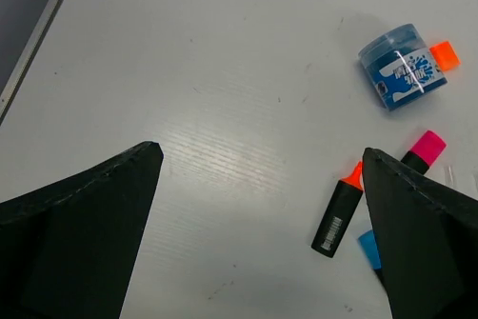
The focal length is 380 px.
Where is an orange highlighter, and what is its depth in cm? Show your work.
Location: (347, 194)
Edges: (329, 202), (353, 213)
Span in pixels = sqrt((353 - 329)^2 + (213 - 202)^2) = 26 px
Actual span: about 2.5 cm
Distance from the camera = focal length * actual span / span in pixels = 380 * 2.5 / 26 = 36.5 cm
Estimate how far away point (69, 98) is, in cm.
38.8
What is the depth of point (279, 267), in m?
0.36
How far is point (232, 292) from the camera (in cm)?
35.7
